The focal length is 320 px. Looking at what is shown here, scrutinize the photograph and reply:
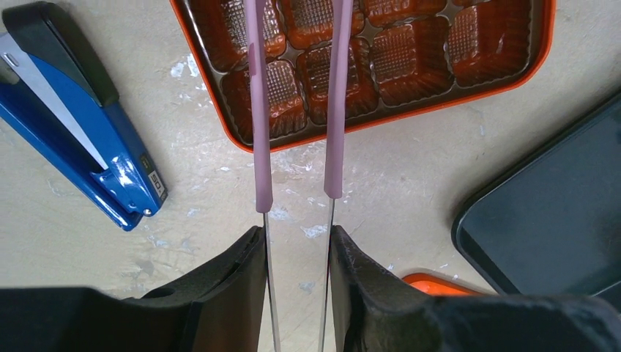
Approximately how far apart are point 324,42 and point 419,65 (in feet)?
0.220

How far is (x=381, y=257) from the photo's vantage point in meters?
0.304

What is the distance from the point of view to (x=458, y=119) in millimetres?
242

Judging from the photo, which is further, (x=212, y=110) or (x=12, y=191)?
(x=12, y=191)

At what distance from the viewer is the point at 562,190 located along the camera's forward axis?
276 millimetres

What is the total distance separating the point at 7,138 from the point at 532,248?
0.460 meters

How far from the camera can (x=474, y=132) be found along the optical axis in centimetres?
24.8

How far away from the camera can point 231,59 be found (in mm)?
186

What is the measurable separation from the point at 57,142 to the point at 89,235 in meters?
0.108

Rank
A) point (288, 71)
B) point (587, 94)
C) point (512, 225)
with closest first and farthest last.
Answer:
point (288, 71), point (587, 94), point (512, 225)

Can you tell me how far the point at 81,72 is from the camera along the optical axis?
0.190m

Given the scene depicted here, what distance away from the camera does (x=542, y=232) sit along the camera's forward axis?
0.298 meters

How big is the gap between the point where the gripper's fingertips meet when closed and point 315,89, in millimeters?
114

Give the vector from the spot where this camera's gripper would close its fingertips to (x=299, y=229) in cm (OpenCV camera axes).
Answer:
(-0.7, 2.1, 13.6)

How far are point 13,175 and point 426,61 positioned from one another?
32.4 cm

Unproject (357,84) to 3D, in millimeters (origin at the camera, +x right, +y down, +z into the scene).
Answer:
(29, -65, 218)

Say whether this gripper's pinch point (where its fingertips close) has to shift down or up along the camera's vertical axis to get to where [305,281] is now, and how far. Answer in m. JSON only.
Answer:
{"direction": "down", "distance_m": 0.077}

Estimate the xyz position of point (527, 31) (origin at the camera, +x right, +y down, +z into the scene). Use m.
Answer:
(0.116, -0.080, 0.170)

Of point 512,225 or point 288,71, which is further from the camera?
point 512,225

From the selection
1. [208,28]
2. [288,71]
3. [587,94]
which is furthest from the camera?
[587,94]

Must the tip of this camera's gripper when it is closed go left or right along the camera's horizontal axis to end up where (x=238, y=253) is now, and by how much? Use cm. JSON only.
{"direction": "left", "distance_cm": 1.8}

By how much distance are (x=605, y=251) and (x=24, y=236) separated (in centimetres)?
54.9

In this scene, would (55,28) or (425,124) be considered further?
(425,124)

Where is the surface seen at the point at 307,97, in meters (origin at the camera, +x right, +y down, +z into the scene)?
(-0.005, -0.058, 0.223)

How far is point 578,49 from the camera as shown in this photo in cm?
22.2

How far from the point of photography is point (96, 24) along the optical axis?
0.659 ft
